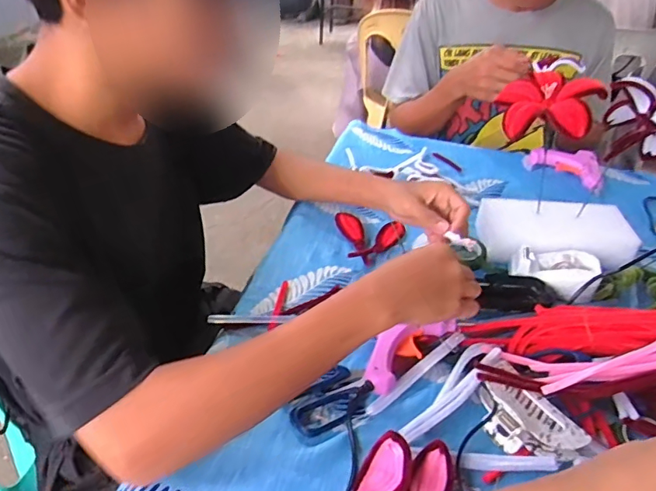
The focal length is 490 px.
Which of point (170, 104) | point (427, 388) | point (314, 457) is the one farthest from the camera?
point (170, 104)

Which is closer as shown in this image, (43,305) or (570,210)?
(43,305)

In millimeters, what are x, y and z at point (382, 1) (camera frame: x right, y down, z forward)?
(200, -901, 1828)

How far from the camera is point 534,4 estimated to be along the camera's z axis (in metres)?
0.96

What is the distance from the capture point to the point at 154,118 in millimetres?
562

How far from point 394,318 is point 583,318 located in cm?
21.9

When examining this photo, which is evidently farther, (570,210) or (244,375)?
(570,210)

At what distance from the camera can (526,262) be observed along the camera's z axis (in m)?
0.61

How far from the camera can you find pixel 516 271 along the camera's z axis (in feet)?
2.05

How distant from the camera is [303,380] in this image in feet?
1.34

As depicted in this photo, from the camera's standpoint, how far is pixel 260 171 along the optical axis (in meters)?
0.77

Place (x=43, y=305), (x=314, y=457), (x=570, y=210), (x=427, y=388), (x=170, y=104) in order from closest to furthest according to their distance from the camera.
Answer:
(x=43, y=305)
(x=314, y=457)
(x=427, y=388)
(x=170, y=104)
(x=570, y=210)

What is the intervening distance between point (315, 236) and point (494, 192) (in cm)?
31.2

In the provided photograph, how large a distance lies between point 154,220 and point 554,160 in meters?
0.67

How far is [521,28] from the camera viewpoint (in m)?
1.02

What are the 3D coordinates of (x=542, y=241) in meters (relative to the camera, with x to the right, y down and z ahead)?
(0.298, -0.006, 0.686)

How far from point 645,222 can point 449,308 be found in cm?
45.4

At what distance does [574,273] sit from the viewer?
59.7 centimetres

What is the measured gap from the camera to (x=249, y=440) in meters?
0.44

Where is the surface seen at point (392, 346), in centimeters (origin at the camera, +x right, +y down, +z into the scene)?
(6.6, 10.3, 50.2)

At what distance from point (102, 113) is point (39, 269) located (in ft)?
0.60

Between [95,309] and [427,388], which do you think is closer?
[95,309]

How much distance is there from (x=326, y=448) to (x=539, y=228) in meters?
0.43
